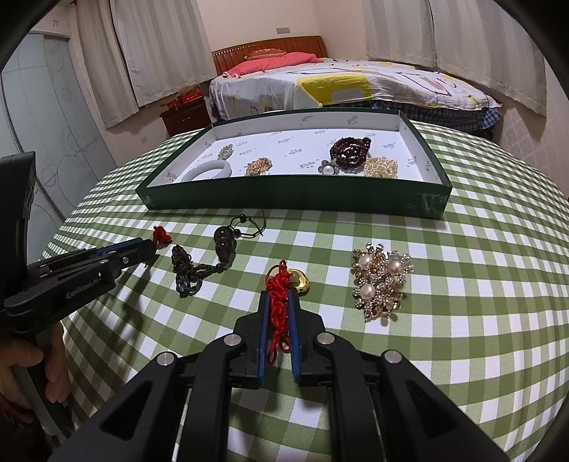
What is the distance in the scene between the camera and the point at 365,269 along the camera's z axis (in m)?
0.12

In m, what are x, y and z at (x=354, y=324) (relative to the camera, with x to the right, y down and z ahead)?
(0.044, 0.046, 0.113)

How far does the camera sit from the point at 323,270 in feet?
0.47

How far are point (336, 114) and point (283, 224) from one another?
0.23 metres

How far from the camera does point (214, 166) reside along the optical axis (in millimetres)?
276

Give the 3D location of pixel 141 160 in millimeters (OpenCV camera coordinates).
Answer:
(-346, -213, 449)

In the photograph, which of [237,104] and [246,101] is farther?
[237,104]

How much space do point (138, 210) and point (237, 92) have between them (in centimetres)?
100.1

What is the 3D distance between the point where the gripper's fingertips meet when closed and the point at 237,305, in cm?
2.8

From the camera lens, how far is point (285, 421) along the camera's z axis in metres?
0.08

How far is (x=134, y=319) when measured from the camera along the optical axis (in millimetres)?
142

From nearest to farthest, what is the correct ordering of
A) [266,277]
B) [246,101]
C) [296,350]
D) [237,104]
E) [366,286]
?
[296,350] < [366,286] < [266,277] < [246,101] < [237,104]

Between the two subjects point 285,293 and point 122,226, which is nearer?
point 285,293

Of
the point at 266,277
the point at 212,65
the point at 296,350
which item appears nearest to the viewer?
the point at 296,350

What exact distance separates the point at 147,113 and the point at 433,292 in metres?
2.70

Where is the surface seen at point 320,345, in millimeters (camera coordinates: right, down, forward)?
(15, 36, 70)

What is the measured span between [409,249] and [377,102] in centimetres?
56.6

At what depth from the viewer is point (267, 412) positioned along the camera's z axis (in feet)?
0.29

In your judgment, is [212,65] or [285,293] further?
[212,65]

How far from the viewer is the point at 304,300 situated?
0.429ft

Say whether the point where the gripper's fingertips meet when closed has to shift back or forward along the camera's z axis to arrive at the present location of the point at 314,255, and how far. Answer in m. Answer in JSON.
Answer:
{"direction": "forward", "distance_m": 0.022}

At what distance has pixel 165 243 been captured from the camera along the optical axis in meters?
0.20

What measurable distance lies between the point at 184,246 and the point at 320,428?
0.18 m

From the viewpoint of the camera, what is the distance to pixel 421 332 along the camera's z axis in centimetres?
9.8

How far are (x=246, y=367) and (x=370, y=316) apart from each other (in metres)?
0.08

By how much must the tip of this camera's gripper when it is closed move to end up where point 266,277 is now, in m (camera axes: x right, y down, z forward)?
(-0.008, -0.014, 0.016)

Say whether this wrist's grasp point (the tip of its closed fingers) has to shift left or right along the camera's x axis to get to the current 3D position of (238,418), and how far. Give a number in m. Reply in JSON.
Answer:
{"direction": "left", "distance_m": 0.022}
